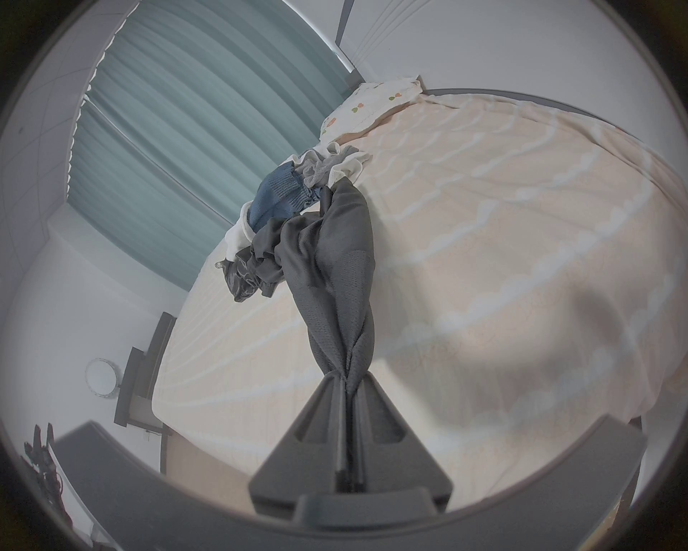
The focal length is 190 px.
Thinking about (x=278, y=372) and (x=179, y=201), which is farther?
(x=179, y=201)

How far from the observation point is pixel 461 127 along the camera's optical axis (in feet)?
0.794

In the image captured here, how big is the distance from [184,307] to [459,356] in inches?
65.21

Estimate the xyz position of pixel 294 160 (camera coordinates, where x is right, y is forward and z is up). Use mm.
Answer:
(-120, 403, 280)

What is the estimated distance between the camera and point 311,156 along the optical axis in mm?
431

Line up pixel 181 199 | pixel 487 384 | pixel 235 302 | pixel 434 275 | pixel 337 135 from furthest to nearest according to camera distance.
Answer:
1. pixel 181 199
2. pixel 337 135
3. pixel 235 302
4. pixel 434 275
5. pixel 487 384

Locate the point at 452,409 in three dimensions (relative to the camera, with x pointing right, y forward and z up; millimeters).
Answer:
(72, 95, -88)

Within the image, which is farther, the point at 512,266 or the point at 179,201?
the point at 179,201

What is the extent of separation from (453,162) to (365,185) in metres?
0.161

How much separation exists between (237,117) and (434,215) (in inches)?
67.69

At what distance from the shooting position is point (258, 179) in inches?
57.77

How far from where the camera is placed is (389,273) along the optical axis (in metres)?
0.189

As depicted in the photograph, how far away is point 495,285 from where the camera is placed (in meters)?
0.118

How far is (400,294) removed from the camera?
16.8 cm

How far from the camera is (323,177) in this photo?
1.267ft

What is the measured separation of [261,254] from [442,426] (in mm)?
384

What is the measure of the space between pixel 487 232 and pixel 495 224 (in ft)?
0.042

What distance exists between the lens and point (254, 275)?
381 millimetres

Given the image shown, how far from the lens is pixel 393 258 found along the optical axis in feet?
0.645

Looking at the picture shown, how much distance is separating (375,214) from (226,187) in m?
1.810

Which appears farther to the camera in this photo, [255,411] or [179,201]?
[179,201]

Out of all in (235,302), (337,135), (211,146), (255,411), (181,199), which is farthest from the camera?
(181,199)

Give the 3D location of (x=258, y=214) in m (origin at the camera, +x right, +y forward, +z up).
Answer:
(-0.215, 0.430, 0.154)
